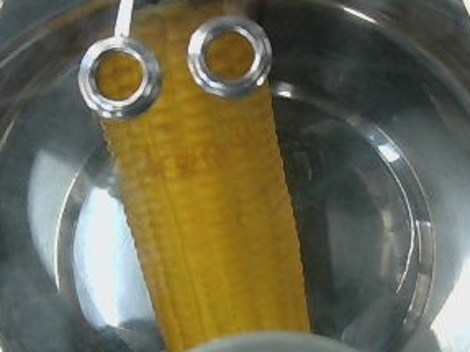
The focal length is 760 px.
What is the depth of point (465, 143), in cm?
23.9
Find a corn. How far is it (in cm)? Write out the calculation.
Location: (197, 161)
Edges: (122, 187), (280, 157)
Apparent span = sqrt((280 - 122)^2 + (187 - 157)^2) = 161 px
True span: about 4.7 cm
Depth = focal length * true span / apparent span = 760 * 4.7 / 161 = 22.2 cm
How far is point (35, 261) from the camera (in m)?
0.262
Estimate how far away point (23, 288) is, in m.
0.261
